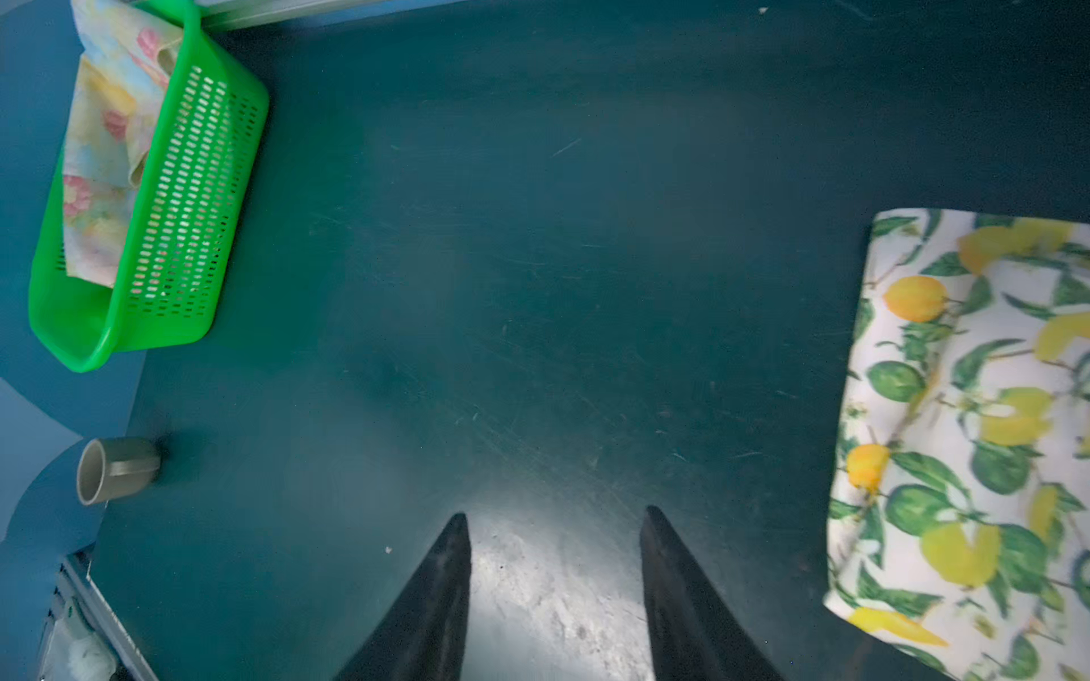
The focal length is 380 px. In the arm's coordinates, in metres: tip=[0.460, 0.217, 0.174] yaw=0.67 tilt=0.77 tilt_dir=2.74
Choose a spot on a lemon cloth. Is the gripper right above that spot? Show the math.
Lemon cloth: at (959, 516)
Where the gripper would land: (650, 450)
Gap right in the picture ≈ 0.125 m
Gap up in the picture ≈ -0.013 m
Picture right, in the arm's axes = (cos(yaw), sin(yaw)) = (cos(0.67), sin(0.67)) = (0.784, 0.621)
Picture up, in the arm's axes = (-sin(yaw), cos(yaw)) = (-0.621, 0.784)
Move = gap right · picture right + gap up · picture up = 0.125 · (0.784, 0.621) + (-0.013) · (-0.621, 0.784) = (0.106, 0.067) m
Goal = tip + move = (0.460, 0.217) + (0.106, 0.067) = (0.566, 0.284) m
Length of the move = √(0.106² + 0.067²) = 0.125 m
Lined up (within 0.02 m)? 0.125 ≥ 0.02, so no
